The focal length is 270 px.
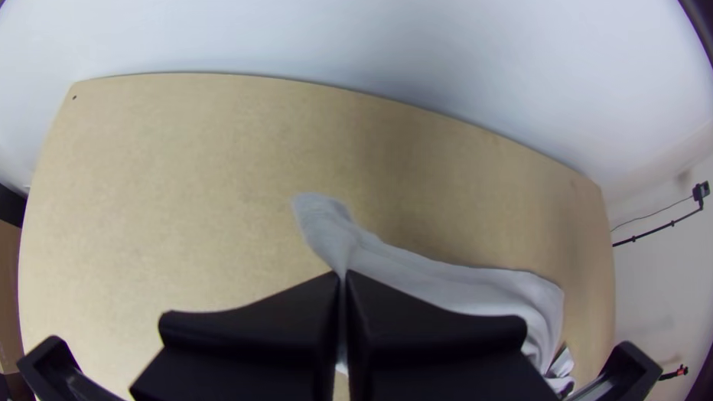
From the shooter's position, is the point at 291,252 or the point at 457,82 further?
the point at 457,82

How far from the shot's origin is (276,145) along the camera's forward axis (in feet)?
0.747

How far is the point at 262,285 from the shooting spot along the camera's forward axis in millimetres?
188

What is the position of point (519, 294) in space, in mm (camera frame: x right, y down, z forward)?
(208, 116, 272)

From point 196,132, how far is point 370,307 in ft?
0.738

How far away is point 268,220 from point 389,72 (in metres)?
0.210

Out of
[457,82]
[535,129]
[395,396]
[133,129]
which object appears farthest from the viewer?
[535,129]

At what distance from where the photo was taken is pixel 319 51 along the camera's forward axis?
0.790 ft

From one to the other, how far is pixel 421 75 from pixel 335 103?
0.112 meters

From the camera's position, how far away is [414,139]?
0.944ft

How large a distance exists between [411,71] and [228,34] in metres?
0.203

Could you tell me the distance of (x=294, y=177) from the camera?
0.736 feet

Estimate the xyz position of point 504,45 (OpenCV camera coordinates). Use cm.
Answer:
(17.0, -17.6, 22.7)

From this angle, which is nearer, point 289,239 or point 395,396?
point 395,396

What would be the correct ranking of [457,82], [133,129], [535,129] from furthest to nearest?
[535,129]
[457,82]
[133,129]

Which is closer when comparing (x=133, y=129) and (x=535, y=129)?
(x=133, y=129)

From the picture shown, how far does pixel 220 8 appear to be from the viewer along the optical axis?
0.165m

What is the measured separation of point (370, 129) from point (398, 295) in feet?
0.740

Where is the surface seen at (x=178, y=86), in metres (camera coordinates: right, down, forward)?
(-0.180, -0.120, 0.207)

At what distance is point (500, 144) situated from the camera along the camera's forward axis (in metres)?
0.357

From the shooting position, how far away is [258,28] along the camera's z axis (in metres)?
0.199

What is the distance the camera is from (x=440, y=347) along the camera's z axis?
0.038 meters

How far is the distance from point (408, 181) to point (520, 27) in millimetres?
221
